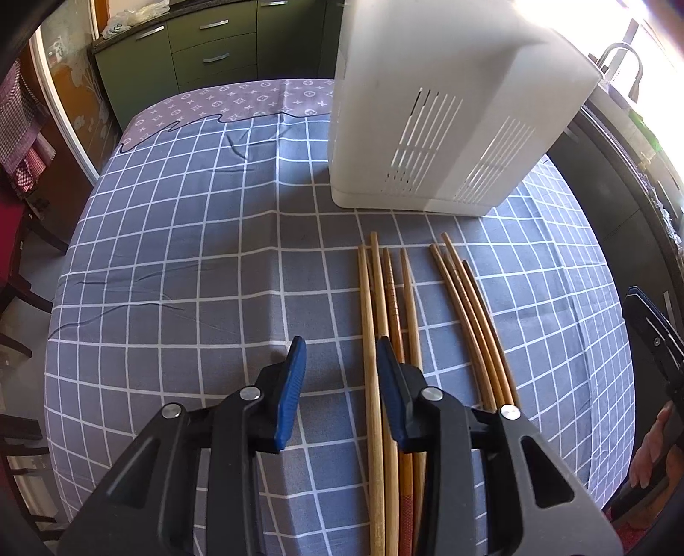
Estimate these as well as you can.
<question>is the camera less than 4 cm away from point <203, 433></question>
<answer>No.</answer>
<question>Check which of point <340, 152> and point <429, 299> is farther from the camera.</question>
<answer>Point <429, 299>.</answer>
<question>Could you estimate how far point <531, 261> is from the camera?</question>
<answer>About 18.2 cm.</answer>
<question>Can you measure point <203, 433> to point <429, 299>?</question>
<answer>About 13.8 cm.</answer>
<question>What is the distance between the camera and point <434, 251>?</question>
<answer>About 16.7 cm.</answer>
